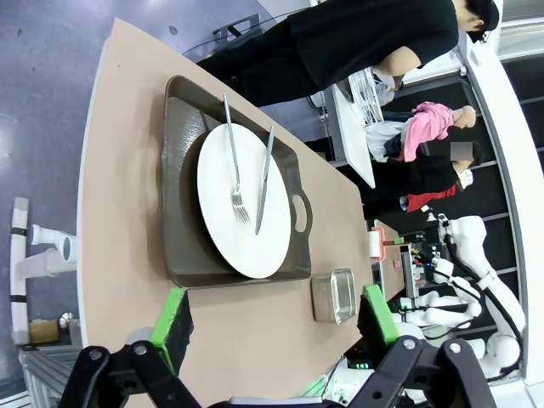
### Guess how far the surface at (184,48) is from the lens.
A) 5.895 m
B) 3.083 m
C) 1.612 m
C)

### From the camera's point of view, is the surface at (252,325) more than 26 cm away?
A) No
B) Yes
B)

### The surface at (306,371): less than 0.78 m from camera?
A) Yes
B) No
A)

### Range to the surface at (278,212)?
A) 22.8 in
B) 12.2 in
A)

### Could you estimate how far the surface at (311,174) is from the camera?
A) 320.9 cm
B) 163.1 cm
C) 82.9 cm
C)

